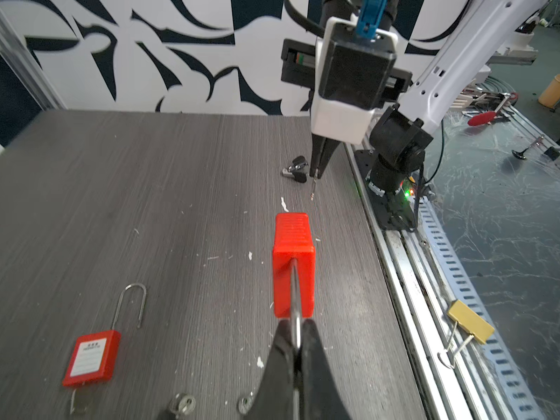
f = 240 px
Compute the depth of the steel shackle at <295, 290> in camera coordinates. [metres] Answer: 0.097 metres
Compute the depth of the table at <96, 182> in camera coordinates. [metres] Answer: 0.464 metres
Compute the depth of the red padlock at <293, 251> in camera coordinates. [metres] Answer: 0.109 metres
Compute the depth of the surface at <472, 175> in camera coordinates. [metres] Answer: 0.496 metres
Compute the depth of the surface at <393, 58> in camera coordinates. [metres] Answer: 0.099 metres
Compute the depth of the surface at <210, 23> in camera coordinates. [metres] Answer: 0.521 metres
